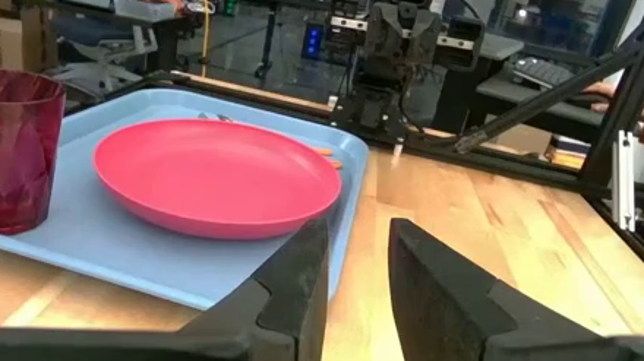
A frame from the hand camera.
Q: Is the camera more than 7 metres away from the surface at (542, 35)?
a: Yes
b: No
A: b
Q: Tell me the distance between the camera and the surface at (144, 25).
a: 3.86 metres
b: 2.07 metres
A: b
Q: Next: the surface at (116, 135) or the tray at (133, 255), which is closer to the camera?
a: the surface at (116, 135)
b: the tray at (133, 255)
A: b
Q: What is the distance between the camera and the surface at (240, 256)?
a: 3.05 metres
b: 1.58 metres
c: 0.42 metres
d: 0.82 metres
A: c
Q: distance camera the surface at (189, 8)
a: 3.77 metres
b: 2.35 metres
c: 1.46 metres
d: 0.91 metres
A: b
Q: Which one is less deep in the scene, the surface at (70, 2) or the surface at (50, 54)?
a: the surface at (50, 54)
b: the surface at (70, 2)
A: b
